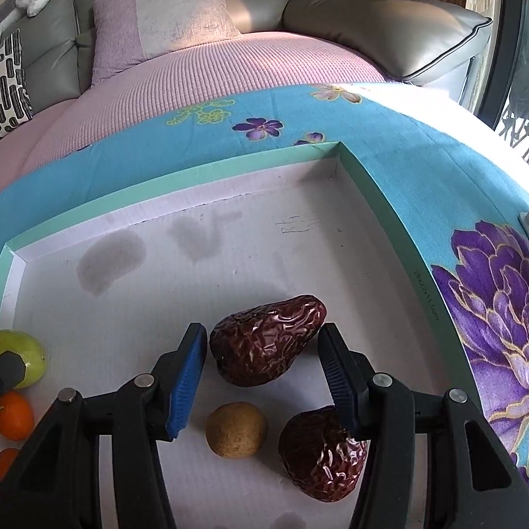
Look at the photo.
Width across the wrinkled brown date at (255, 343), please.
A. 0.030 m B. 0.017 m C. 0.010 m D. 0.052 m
A

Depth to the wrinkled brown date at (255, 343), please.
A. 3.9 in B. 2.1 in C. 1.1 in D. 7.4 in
A

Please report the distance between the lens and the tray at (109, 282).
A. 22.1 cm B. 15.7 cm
B

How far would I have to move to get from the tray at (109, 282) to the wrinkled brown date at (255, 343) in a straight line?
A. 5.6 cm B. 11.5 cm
B

